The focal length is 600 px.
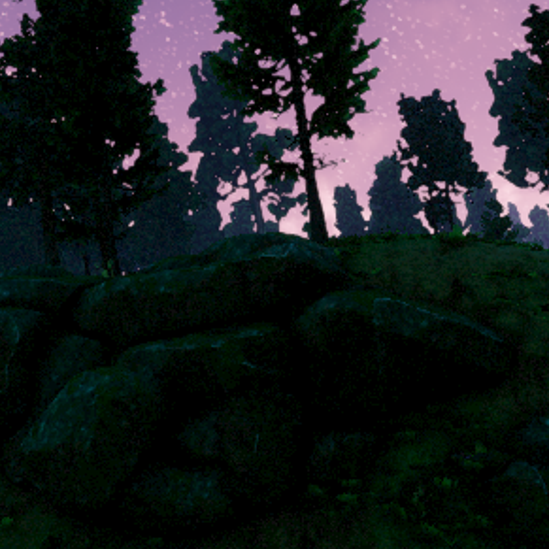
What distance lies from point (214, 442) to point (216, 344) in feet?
4.87

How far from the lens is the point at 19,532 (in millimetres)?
10525

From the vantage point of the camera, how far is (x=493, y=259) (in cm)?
1301

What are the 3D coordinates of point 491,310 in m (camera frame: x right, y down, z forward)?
(3.81, 0.59, 11.22)

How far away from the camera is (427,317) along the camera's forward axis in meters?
9.43

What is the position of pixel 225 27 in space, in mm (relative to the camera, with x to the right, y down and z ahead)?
(-1692, -8315, 19573)

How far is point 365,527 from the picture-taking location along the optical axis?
8.59 m

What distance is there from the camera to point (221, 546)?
29.3ft

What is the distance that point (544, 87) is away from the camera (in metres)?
44.8

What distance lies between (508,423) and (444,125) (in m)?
72.2

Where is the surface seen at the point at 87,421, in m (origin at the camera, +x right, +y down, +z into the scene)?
(-2.99, 2.30, 9.53)

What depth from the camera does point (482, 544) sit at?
8.17 m

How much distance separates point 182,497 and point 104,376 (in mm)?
2407

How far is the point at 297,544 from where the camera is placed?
864 cm

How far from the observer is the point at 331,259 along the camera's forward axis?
42.6ft

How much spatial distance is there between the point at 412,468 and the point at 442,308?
285 centimetres
